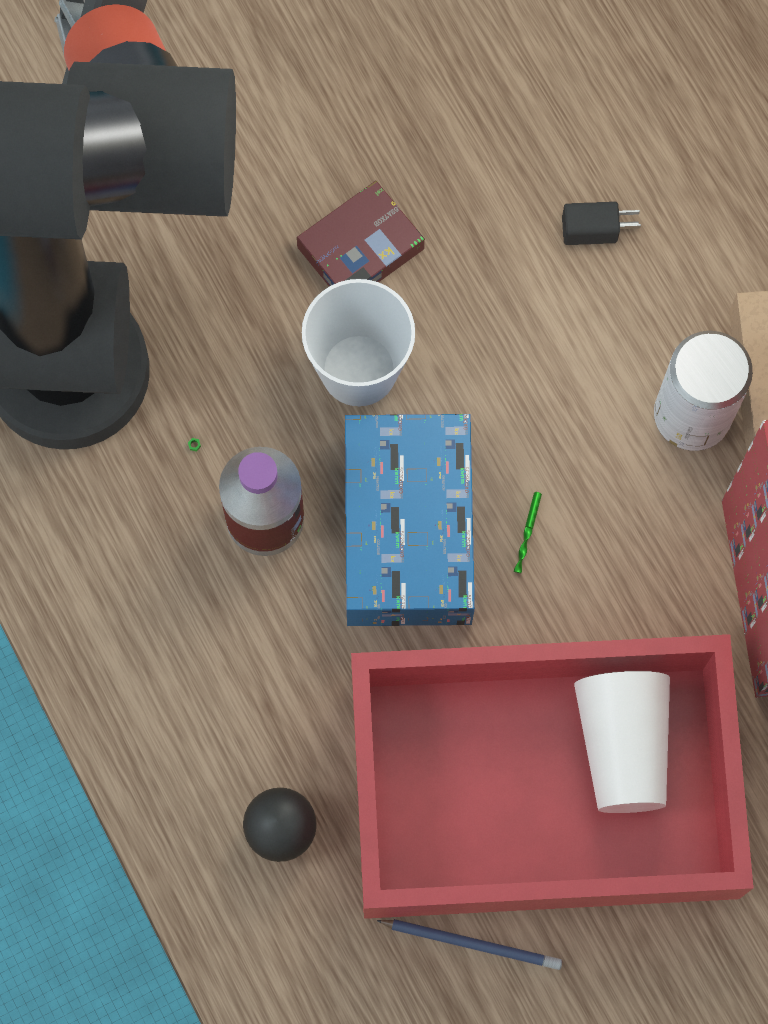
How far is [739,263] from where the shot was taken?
6.830 ft

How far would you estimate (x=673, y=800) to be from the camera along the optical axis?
1.956 metres

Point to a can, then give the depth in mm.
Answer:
(702, 390), 1923 mm

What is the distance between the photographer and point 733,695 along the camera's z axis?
190.6cm

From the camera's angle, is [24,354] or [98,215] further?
[98,215]

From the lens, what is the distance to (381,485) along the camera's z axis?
1.965 meters

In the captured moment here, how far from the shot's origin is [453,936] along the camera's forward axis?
1920mm

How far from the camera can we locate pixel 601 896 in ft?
6.120

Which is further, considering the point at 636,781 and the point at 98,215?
the point at 98,215

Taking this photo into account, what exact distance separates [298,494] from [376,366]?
17.9 centimetres

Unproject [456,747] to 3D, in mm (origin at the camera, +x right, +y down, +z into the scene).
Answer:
(59, 191, 1966)

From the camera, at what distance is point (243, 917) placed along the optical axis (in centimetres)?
193.2

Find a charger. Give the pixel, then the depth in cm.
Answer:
(594,223), 205.6 cm

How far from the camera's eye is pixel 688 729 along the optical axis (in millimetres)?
1971

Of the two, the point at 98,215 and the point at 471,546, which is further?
the point at 98,215

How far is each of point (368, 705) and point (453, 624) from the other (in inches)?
5.06

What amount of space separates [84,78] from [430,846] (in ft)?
2.191

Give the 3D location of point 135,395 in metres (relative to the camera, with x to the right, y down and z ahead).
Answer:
(-0.206, -0.097, 2.013)

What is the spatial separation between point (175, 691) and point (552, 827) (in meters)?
0.325
